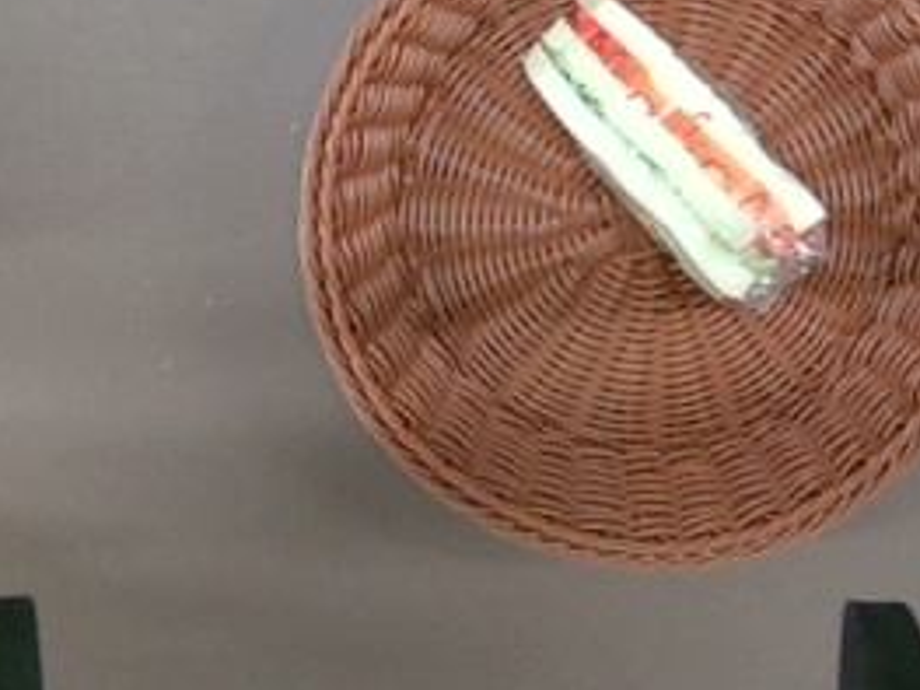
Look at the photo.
Suppose a life-size photo of the sandwich is scaled to the real-world size of the basket @ (473, 345). Does it get enlarged?
[A] yes [B] no
=> A
Should a claim that the sandwich takes up less space than the basket @ (473, 345) be corrected?
[A] no [B] yes
=> A
